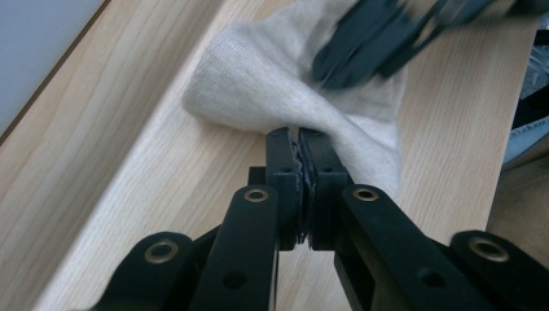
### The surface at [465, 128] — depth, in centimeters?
15.7 cm

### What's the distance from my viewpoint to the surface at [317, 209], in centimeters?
7.8 cm

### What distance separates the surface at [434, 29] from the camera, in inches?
3.5 in

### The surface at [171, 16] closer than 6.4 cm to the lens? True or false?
False

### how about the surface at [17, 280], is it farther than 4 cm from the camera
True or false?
True

